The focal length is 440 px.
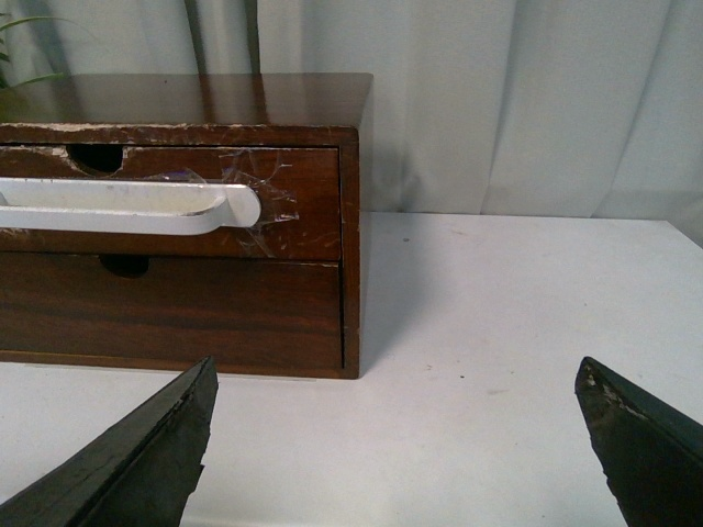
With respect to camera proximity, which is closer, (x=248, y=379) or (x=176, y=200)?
(x=176, y=200)

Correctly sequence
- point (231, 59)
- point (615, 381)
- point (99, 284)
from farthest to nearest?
point (231, 59), point (99, 284), point (615, 381)

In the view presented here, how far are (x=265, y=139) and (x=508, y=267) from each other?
0.367m

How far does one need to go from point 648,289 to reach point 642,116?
0.231 m

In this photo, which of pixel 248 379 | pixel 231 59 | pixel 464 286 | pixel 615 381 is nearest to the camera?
pixel 615 381

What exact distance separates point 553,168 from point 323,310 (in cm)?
43.9

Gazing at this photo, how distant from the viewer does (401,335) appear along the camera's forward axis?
42.6cm

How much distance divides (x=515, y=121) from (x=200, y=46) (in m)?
0.419

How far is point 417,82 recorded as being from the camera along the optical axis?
553 millimetres

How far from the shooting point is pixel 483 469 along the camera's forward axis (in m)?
0.300

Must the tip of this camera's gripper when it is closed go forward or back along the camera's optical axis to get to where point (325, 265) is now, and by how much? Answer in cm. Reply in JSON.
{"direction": "forward", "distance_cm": 20.8}

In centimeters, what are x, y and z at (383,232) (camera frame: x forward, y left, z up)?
(61.8, -4.5, 5.1)

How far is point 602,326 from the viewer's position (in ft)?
1.427

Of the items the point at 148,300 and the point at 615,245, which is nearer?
the point at 148,300

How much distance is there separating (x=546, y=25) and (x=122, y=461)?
0.600 meters

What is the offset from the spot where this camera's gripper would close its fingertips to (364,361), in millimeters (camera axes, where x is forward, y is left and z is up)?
(293, -3, -61)

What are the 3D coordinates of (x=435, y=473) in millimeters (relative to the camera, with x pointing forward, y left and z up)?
(297, -57, -140)

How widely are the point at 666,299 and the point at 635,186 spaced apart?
0.687ft

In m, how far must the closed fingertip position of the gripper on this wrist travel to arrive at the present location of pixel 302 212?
0.203

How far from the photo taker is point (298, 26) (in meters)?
0.521

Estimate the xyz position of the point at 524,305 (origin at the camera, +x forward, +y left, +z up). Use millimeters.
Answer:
(468, -185, -40)

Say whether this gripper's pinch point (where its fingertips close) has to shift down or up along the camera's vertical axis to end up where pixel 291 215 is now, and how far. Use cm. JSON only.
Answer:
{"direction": "up", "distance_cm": 5.8}

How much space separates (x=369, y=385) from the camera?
368 millimetres

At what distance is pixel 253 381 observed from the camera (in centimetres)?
37.1

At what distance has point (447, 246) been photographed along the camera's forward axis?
1.902ft

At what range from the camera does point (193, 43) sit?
1.818ft

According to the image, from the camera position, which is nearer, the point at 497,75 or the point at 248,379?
the point at 248,379
